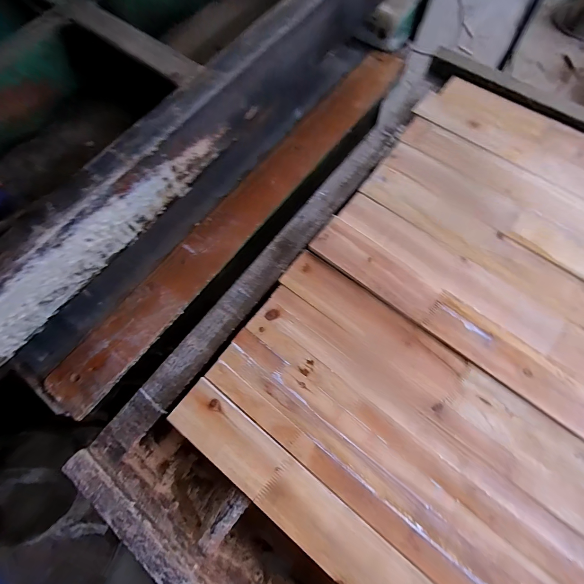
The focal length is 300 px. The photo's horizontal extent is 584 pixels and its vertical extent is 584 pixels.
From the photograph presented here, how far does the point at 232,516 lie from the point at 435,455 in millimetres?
302

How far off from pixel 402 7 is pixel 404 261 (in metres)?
0.618

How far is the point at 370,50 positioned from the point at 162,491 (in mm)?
1010

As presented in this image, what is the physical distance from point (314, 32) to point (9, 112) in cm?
50.5

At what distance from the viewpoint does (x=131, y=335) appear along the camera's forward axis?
52.4cm

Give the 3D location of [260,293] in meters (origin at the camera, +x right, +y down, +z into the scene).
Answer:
(-0.057, 0.003, 0.534)

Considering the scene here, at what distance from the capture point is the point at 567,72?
1.860 m

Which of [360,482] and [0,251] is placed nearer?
[0,251]

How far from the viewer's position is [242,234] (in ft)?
1.894

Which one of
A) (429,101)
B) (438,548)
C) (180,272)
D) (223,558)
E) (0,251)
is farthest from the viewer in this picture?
(429,101)

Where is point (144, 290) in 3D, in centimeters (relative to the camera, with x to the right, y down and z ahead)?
(-27.1, -0.2, 54.8)

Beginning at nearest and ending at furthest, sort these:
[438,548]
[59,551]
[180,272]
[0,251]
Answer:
1. [0,251]
2. [438,548]
3. [180,272]
4. [59,551]

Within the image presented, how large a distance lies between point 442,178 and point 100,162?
56.8cm

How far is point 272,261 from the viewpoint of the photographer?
1.813 ft

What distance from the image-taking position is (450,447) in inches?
16.58

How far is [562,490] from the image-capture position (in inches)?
15.66

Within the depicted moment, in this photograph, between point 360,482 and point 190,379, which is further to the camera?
point 190,379

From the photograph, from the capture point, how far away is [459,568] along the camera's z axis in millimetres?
380

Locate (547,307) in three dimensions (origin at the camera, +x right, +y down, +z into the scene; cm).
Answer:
(41.3, 2.5, 48.1)

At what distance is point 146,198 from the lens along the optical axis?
0.428 m

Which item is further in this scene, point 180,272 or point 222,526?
point 180,272

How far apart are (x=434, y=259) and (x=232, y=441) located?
436 mm

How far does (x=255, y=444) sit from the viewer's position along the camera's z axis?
0.436 metres
